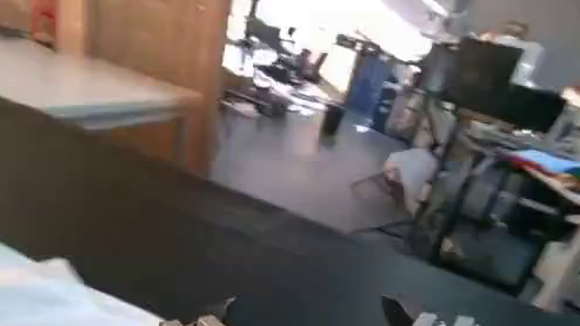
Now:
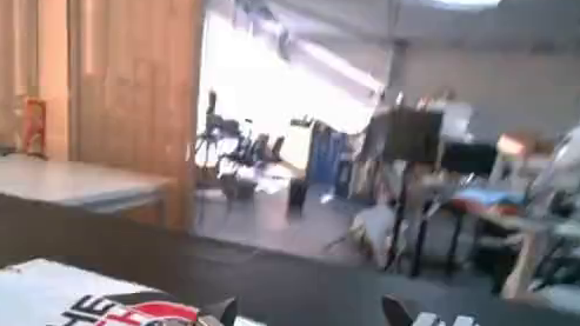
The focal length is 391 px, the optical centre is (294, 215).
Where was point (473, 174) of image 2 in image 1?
[532, 128]
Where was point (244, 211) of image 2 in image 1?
[274, 131]
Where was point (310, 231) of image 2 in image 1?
[339, 163]
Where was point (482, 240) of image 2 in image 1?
[525, 201]
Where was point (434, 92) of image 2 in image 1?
[503, 26]
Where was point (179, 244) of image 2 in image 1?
[185, 194]
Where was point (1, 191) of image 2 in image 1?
out of view
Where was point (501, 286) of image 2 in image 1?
[538, 260]
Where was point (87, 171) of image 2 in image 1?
[100, 71]
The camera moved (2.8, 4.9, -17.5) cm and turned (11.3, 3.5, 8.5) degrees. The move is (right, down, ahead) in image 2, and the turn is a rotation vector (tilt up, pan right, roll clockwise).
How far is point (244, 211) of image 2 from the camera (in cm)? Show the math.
Same point in image 1: (274, 131)
Lens distortion: small
Without the rotation = (274, 131) rotated by (-11.3, -3.5, -8.5) degrees = (244, 214)
Shift in y = 214 − 211 = 3 px, too small to triangulate
Depth ≈ 490.4 cm
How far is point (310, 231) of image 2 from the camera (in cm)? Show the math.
Same point in image 1: (339, 163)
Lens distortion: small
Without the rotation = (339, 163) rotated by (-11.3, -3.5, -8.5) degrees = (312, 236)
Shift in y = 236 − 231 = 5 px, too small to triangulate
Depth ≈ 434.8 cm
